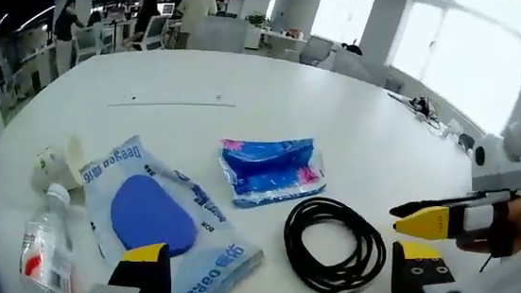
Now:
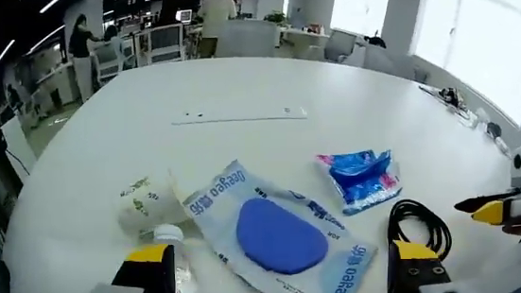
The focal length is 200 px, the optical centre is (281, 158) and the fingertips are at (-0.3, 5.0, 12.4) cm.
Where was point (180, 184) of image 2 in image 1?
[85, 154]
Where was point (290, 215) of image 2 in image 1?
[166, 197]
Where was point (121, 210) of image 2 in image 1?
[33, 168]
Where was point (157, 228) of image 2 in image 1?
[51, 186]
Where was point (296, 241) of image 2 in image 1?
[163, 225]
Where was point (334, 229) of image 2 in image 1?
[211, 219]
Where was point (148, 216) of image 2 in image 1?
[48, 175]
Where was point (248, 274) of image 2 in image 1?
[106, 246]
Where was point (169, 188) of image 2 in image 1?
[62, 151]
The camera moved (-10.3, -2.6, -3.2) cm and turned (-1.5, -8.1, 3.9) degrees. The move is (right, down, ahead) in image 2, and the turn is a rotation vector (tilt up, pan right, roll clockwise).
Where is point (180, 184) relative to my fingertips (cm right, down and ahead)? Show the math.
In image 1: (85, 154)
Lens distortion: too large to triangulate
Depth ≈ 25.9 cm
Right of the camera ≈ -14.5 cm
Down from the camera ≈ 3.8 cm
From the fingertips = (right, down, depth) − fingertips = (-14.5, 3.8, 25.9) − (-0.3, 5.0, 12.4) = (-14.2, -1.2, 13.5) cm
Is that point where the fingertips would close? no
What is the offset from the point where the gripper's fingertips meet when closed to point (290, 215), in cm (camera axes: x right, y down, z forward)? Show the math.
In image 1: (166, 197)
Lens distortion: too large to triangulate
Depth ≈ 23.2 cm
Right of the camera ≈ 1.1 cm
Down from the camera ≈ 6.9 cm
From the fingertips = (right, down, depth) − fingertips = (1.1, 6.9, 23.2) − (-0.3, 5.0, 12.4) = (1.4, 1.9, 10.8) cm
Is that point where the fingertips would close? no
